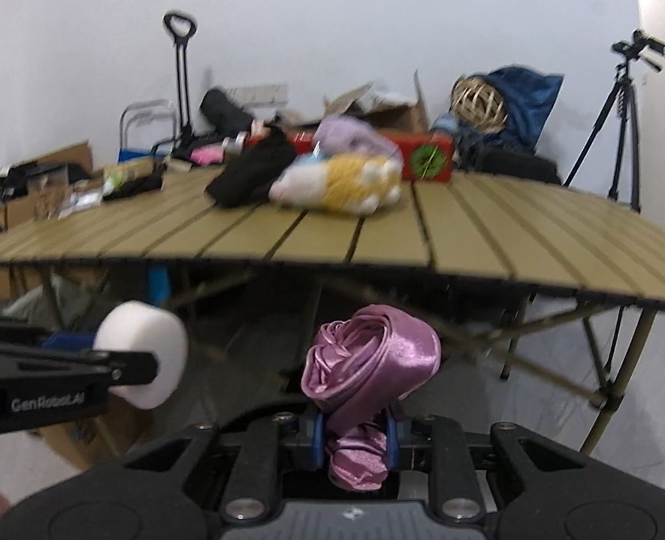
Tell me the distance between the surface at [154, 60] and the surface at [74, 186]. Estimated: 29.8 inches.
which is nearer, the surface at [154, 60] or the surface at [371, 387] The surface at [371, 387] is closest.
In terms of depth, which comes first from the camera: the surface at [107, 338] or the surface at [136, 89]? The surface at [107, 338] is closer.
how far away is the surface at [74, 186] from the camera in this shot The surface at [74, 186] sits about 32.6 inches away.
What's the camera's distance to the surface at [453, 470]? Maybe 2.4 inches.
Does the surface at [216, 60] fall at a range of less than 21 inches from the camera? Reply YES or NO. NO
